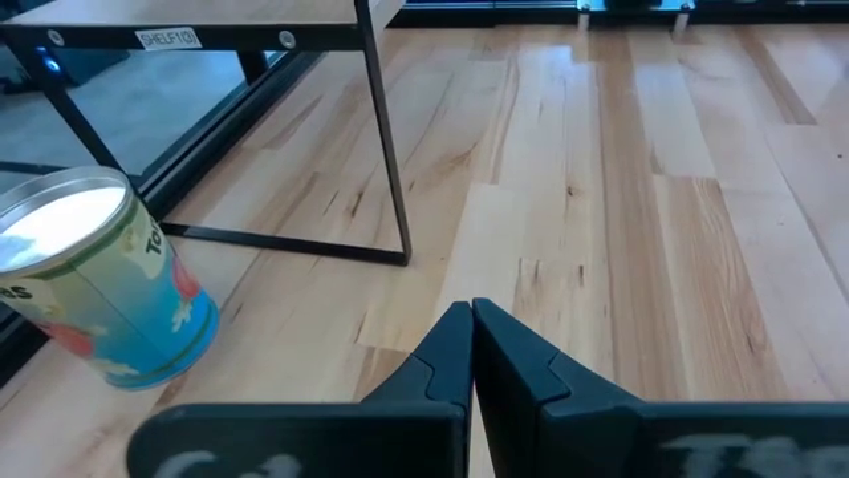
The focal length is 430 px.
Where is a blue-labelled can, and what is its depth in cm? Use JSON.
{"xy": [98, 287], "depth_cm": 18.0}
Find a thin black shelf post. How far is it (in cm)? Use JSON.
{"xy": [385, 133], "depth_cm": 21.1}
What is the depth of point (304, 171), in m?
0.35
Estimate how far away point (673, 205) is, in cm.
29.2
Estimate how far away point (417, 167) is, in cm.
34.5
